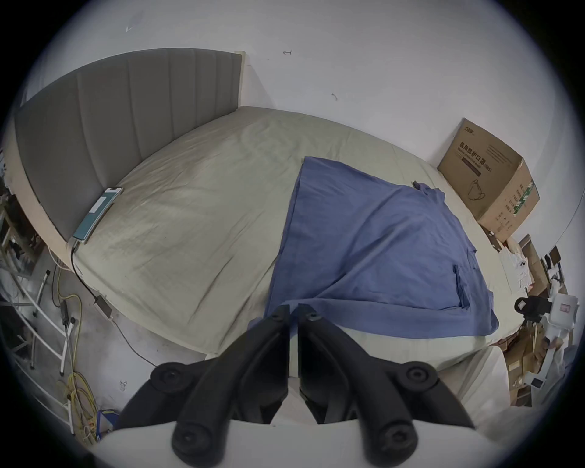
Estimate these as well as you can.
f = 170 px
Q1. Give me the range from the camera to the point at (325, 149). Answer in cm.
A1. Roughly 55.0 centimetres from the viewpoint.

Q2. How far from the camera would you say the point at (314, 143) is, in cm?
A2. Somewhere near 57.4 centimetres.

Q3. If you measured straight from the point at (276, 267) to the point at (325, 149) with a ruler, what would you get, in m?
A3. 0.485 metres or so.

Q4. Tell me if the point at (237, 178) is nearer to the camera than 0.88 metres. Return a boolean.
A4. True

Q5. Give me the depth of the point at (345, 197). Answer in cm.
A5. The point at (345, 197) sits about 37.9 centimetres away.

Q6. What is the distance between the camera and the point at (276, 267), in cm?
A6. Depth: 23.5 centimetres.

